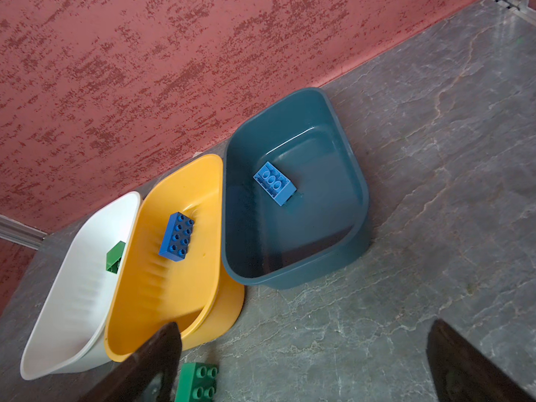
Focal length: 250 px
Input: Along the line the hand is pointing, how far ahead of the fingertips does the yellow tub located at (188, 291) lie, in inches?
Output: 7.6 in
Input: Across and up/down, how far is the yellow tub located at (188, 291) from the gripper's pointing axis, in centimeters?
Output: left 15.1 cm, down 18.1 cm
